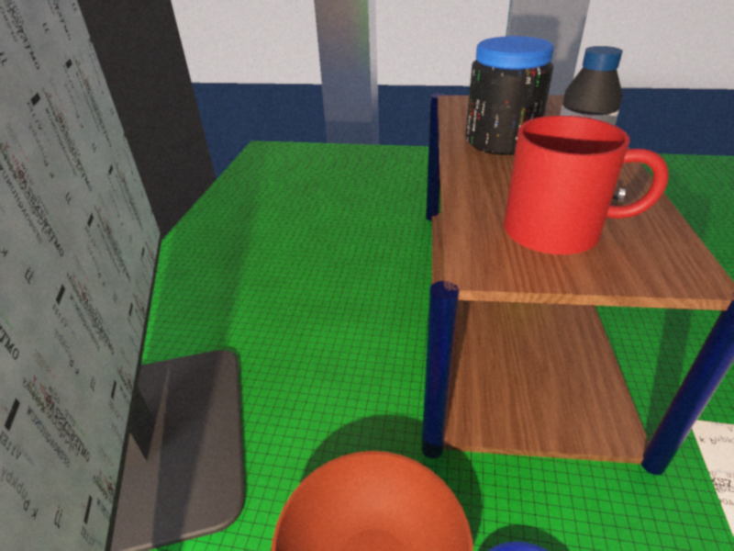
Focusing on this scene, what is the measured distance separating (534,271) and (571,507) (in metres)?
0.225

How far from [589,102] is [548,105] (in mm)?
248

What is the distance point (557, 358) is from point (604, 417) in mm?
84

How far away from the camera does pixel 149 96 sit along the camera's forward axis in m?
1.562

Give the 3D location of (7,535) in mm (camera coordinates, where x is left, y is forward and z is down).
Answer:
(174, 234, 126)

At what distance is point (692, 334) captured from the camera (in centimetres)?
59.1

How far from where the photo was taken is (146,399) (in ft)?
1.750

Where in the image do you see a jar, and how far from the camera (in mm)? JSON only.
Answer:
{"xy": [506, 90], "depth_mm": 487}

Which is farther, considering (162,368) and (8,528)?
(162,368)

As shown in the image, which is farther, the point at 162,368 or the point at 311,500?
the point at 162,368

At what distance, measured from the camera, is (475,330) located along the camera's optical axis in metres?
0.599

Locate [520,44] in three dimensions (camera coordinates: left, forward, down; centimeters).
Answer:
(-15.7, 49.5, -23.6)

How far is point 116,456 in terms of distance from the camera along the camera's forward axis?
1.238 ft

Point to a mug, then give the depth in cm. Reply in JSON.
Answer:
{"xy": [572, 185], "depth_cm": 34.9}

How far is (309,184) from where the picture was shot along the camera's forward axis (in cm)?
94.5

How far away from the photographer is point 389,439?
0.493m

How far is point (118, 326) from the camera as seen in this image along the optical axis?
43.4cm

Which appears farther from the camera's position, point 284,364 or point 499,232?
point 284,364

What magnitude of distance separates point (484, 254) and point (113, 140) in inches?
16.10

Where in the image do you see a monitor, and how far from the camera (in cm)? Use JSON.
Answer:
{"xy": [93, 321], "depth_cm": 38.0}
